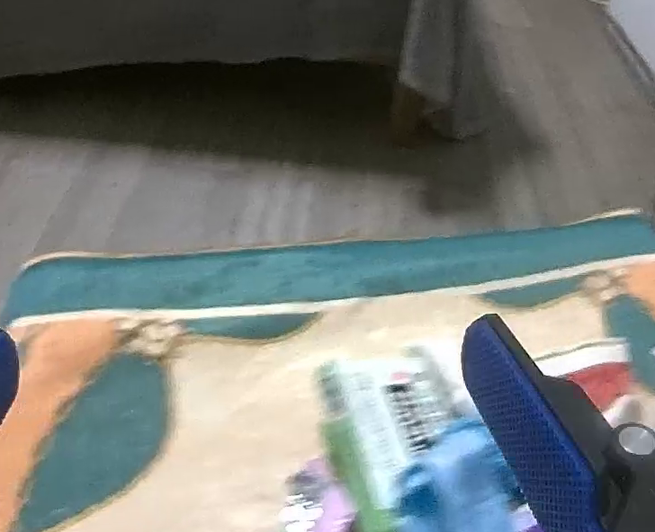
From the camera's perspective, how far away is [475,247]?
1.336 ft

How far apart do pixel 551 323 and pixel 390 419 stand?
0.152m

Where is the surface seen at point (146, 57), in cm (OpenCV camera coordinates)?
(-27.4, -31.5, 76.9)

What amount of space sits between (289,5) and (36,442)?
61.9 cm

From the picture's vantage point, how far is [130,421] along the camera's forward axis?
1.029 ft

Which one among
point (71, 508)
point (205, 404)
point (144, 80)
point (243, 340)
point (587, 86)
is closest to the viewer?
point (71, 508)

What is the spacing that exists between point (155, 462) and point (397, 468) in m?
0.138

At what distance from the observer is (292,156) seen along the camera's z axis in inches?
32.77

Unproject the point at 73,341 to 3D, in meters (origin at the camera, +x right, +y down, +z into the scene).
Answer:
(-0.164, 0.055, 0.336)

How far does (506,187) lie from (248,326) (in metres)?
0.588

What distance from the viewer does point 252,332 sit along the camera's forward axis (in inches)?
14.08

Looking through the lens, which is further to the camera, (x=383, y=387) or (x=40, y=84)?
(x=40, y=84)

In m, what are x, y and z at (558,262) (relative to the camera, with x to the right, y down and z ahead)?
(0.177, 0.003, 0.400)

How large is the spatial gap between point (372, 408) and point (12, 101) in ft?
3.058

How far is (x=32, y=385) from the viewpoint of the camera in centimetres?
31.4

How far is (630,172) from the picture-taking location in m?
0.866

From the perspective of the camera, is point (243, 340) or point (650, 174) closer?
point (243, 340)

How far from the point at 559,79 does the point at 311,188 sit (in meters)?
0.629

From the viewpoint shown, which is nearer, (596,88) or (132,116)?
(132,116)

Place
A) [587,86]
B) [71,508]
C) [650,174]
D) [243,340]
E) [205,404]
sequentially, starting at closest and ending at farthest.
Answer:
[71,508] < [205,404] < [243,340] < [650,174] < [587,86]

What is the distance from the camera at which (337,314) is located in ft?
1.216

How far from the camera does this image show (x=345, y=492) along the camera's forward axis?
282 millimetres

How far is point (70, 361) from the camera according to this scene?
32.8cm
